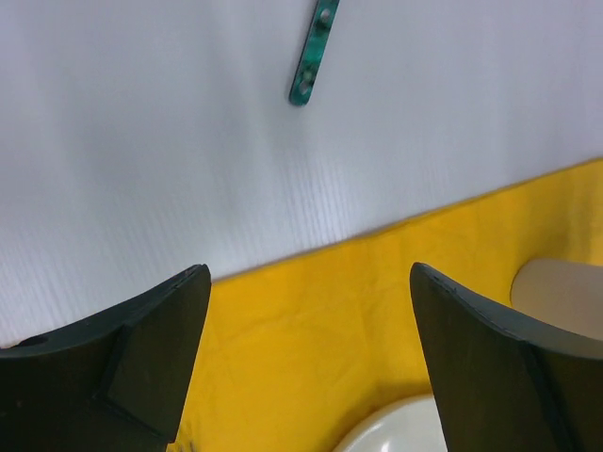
The camera is separated from the cup near 561,292 by 29.1 centimetres.
The spot at 168,388 lies at roughly 10.7 centimetres from the camera.
In this image, the depth of the spot at 537,34 is roughly 29.3 centimetres.
Of the two, the spoon handle near 311,56 and the spot at 91,46, the one nearest the camera is the spot at 91,46.
The spot at 24,66 is at a depth of 18.8 centimetres.
As the crow flies, the spot at 574,37 to the spoon handle near 311,56 is 24.1 centimetres.
Judging by eye, the spot at 574,37 is 30.6 centimetres from the camera.
